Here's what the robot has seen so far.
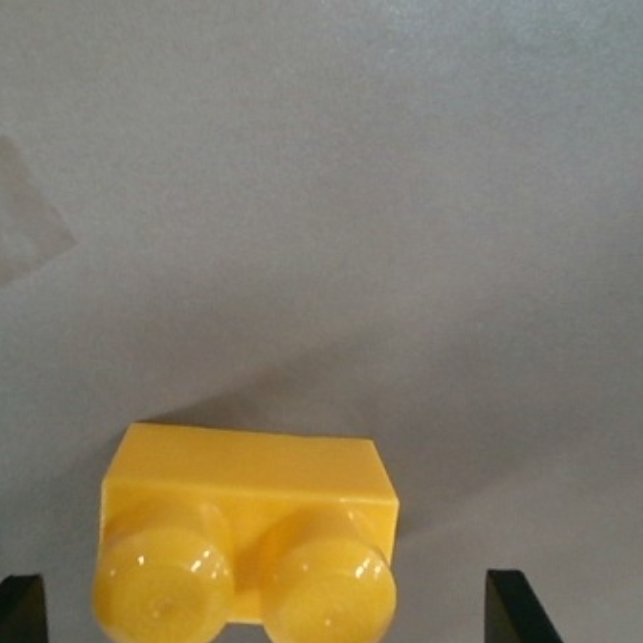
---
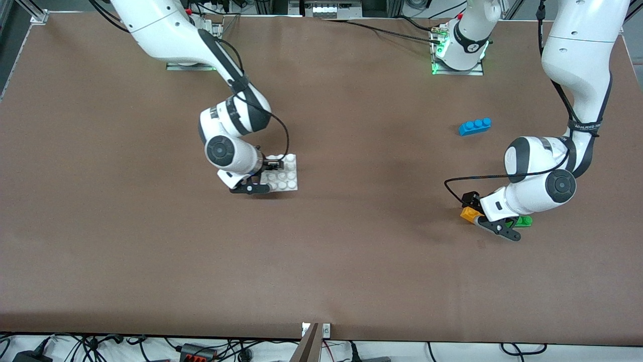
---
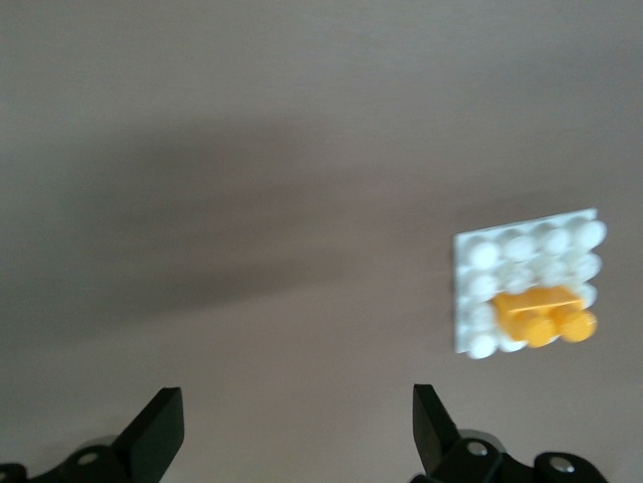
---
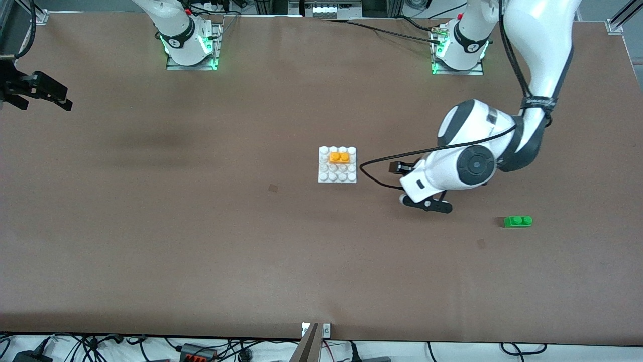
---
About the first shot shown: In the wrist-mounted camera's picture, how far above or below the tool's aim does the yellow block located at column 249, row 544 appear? 0.5 in up
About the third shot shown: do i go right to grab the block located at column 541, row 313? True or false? True
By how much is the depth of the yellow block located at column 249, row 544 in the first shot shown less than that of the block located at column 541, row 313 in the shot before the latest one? 6.6 in
